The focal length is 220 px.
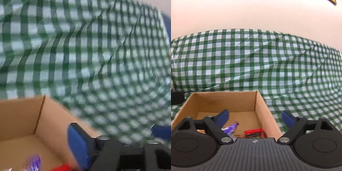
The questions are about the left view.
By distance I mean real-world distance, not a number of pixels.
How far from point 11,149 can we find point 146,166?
1.328 feet

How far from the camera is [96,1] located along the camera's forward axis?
884 millimetres

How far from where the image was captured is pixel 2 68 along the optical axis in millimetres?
610

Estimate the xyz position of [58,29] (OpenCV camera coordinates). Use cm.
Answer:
(-8.7, -18.9, 73.3)

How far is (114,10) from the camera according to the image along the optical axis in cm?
97.9

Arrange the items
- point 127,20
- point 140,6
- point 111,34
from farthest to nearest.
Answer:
point 140,6 > point 127,20 > point 111,34

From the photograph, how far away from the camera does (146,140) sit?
0.693 m

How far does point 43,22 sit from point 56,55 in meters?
0.124

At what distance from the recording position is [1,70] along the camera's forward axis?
0.616m

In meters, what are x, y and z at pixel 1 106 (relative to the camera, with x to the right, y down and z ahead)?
(-0.158, 0.041, 0.405)

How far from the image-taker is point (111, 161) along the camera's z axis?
85 mm

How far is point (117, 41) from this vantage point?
0.996 metres

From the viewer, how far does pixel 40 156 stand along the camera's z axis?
1.451 feet

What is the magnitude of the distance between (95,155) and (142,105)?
0.875 meters

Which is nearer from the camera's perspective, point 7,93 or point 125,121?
point 7,93

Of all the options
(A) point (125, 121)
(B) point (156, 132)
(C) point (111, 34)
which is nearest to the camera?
(B) point (156, 132)

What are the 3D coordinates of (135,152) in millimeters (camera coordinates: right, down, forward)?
(24, 30, 97)

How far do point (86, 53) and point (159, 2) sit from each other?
3.320 feet

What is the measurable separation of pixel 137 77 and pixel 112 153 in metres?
1.016

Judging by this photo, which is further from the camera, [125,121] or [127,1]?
[127,1]

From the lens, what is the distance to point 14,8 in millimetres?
613

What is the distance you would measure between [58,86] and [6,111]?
37.1 centimetres

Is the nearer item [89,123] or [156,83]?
[89,123]
